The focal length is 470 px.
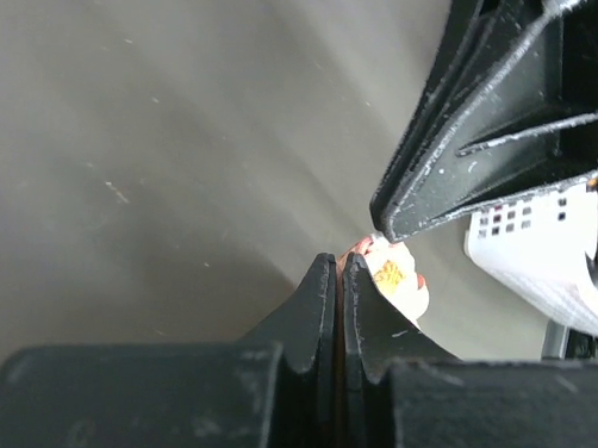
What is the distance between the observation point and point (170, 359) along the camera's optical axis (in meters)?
0.035

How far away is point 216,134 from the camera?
239mm

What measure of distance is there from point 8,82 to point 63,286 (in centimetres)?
8.0

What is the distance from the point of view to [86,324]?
7.63 inches

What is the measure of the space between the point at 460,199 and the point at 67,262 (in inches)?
6.02

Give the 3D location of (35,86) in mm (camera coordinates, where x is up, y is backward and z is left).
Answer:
(54, -188, 103)

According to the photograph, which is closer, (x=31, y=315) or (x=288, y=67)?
(x=31, y=315)

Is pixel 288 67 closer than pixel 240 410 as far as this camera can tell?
No

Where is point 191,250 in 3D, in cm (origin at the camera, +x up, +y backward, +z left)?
(-1.2, -22.5, 5.0)

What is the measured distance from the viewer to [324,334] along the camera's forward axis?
0.281 feet

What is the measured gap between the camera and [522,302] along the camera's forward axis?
43.6 centimetres

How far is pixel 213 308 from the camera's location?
0.755 ft

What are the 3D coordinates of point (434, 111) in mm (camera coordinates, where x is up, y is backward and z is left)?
(37, -148, -44)

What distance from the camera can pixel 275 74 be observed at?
26.6cm

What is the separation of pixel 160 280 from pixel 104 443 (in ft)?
0.621

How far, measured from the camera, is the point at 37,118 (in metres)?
0.188

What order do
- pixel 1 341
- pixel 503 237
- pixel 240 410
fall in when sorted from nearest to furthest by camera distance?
pixel 240 410
pixel 1 341
pixel 503 237

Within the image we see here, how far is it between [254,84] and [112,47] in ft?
0.246

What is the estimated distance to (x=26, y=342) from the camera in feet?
0.593

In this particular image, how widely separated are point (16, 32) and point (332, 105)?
17.0 cm

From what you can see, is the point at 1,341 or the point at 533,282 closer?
the point at 1,341

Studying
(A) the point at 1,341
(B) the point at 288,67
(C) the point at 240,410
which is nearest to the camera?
(C) the point at 240,410

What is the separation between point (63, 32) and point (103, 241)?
88mm
